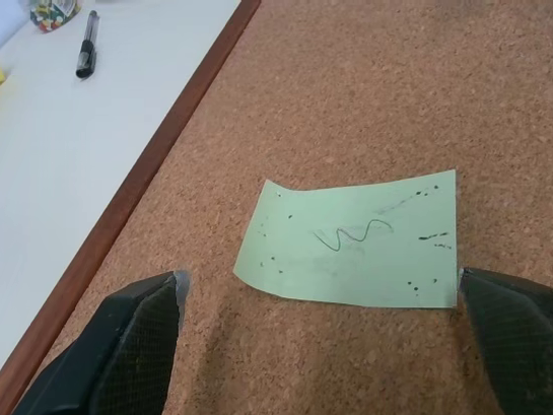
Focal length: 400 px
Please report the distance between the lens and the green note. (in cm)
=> 14.0 centimetres
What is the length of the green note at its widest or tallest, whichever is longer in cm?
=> 7.8 centimetres
